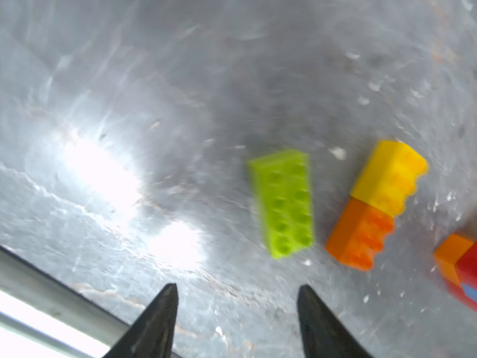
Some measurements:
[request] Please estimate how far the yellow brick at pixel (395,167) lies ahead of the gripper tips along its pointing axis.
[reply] Only counting the approach direction, the yellow brick at pixel (395,167) is forward of the fingertip plane by 0.074 metres.
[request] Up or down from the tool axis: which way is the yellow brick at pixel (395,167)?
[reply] In the gripper's own frame, pointing straight at the yellow brick at pixel (395,167) requires the gripper to move up.
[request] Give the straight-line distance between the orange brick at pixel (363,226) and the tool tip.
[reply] The separation between the fingertips and the orange brick at pixel (363,226) measures 0.114 metres.
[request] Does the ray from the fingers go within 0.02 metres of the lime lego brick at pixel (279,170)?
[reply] No.
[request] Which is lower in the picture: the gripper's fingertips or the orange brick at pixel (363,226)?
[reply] The gripper's fingertips are lower in the picture.
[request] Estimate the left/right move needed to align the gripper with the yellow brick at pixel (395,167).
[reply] Measured left/right from the fingertips, the yellow brick at pixel (395,167) sits 0.112 metres to the right.
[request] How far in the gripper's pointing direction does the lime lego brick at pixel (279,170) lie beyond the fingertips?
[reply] The approach-axis offset between the TCP and the lime lego brick at pixel (279,170) is 0.045 metres.
